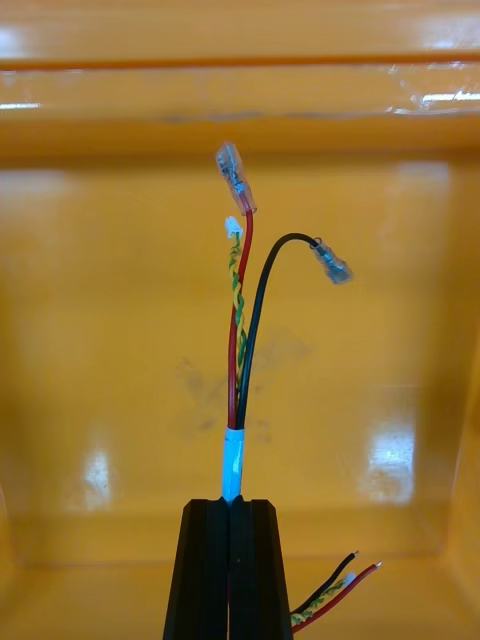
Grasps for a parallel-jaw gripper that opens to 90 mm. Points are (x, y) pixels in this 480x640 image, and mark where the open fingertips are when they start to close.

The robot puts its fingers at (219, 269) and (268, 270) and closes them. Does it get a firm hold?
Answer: No

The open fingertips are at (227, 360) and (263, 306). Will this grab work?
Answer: Yes

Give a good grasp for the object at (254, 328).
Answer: [[192, 308], [295, 343]]

